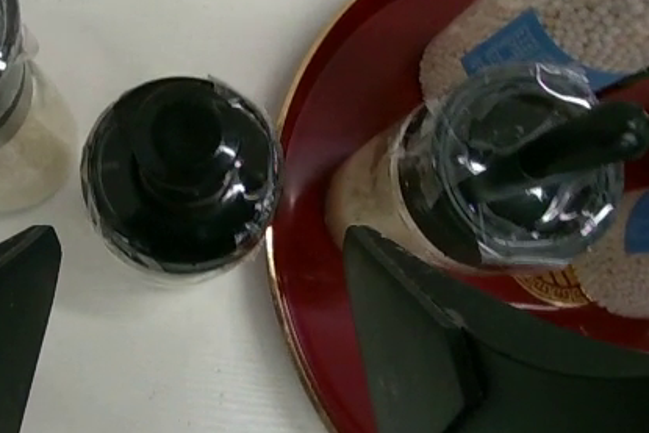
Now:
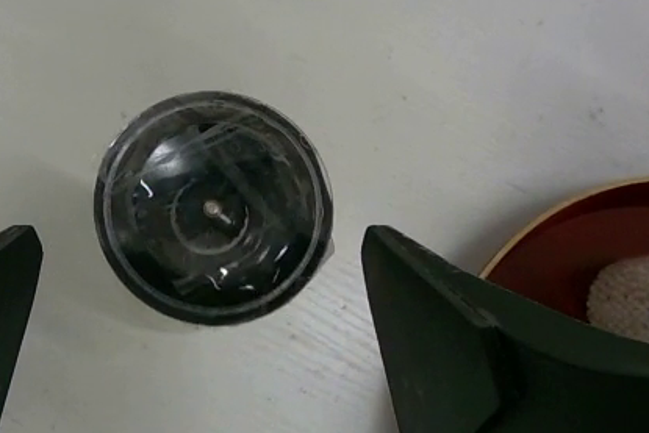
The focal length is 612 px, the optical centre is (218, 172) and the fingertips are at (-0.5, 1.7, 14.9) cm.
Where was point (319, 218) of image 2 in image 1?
[3, 9]
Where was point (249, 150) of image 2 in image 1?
out of view
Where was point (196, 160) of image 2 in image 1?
out of view
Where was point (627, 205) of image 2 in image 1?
out of view
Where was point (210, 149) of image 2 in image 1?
out of view
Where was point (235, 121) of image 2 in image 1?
out of view
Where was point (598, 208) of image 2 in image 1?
out of view
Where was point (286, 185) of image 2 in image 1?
out of view
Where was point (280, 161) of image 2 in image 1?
out of view
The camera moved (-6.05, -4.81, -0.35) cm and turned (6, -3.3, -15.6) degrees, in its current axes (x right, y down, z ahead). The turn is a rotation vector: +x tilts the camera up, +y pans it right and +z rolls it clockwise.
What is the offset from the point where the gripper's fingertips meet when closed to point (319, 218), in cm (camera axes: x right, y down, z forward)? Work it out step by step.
Match in image 1: (3, 9)
Lens distortion: small
With the camera's turn undone = (3, 9) rotated by (-6, 3.3, 15.6) degrees = (87, 33)
Shift in x = 87 − 319 = -232 px
Pixels from centre = 87 − 218 = -131 px
Depth = (focal length × move right − pixels from centre × move ahead) / shift = (612 × (-6.05) − (-131) × (-0.35)) / (-232) = (-3702.6 − 45.85) / (-232) = -3748.45 / (-232) = 16.2 cm
Right of the camera = (x − centre x) × depth / focal length = (319 − 218) × 16.2 / 612 = 2.7 cm
Down from the camera = (y − centre y) × depth / focal length = (218 − 172) × 16.2 / 612 = 1.2 cm
From the fingertips = (right, down, depth) − fingertips = (2.7, 1.2, 16.2) − (-0.5, 1.7, 14.9) = (3.2, -0.5, 1.3) cm
Would closing now pinch that exact spot? maybe
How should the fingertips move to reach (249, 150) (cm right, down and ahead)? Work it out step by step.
Match in image 1: out of view, so can't triangulate
Depth by eye ≈ 16.1 cm
Right of the camera = (x − centre x) × depth / focal length = (249 − 218) × 16.1 / 612 = 0.8 cm
Down from the camera = (y − centre y) × depth / focal length = (150 − 172) × 16.1 / 612 = -0.6 cm
From the fingertips = (right, down, depth) − fingertips = (0.8, -0.6, 16.1) − (-0.5, 1.7, 14.9) = (1.3, -2.3, 1.2) cm
Would closing now pinch that exact spot? no
